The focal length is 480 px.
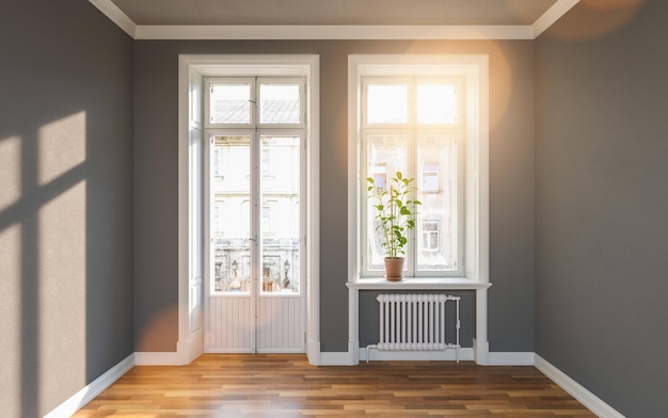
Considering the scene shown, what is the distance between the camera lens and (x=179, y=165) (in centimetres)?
434

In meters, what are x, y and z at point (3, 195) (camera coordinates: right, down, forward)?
(-1.85, -0.07, 2.68)

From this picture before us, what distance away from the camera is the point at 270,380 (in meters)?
3.97

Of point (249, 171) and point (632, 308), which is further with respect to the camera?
point (249, 171)

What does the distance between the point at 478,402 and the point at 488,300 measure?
110 cm

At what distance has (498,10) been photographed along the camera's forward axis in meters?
3.97

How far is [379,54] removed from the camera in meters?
4.34

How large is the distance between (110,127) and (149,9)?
104 centimetres

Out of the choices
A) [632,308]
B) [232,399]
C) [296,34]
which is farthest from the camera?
[296,34]

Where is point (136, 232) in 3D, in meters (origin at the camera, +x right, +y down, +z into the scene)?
(-1.80, 0.22, 4.35)

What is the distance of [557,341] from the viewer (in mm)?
3910

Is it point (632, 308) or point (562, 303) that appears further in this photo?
point (562, 303)

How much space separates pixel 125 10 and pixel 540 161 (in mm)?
3806

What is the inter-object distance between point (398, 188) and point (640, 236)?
7.14 ft

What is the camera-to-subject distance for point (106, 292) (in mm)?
3828

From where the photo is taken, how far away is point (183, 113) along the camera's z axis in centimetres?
434

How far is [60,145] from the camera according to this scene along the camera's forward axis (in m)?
3.21

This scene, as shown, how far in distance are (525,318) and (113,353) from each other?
3.61 metres

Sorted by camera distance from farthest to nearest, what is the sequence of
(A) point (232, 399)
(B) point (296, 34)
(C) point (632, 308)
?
(B) point (296, 34)
(A) point (232, 399)
(C) point (632, 308)

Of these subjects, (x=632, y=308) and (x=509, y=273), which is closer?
(x=632, y=308)

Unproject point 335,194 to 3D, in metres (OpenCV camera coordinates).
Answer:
(0.01, -0.13, 4.36)

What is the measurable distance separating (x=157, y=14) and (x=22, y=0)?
137 centimetres

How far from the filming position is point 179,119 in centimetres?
434
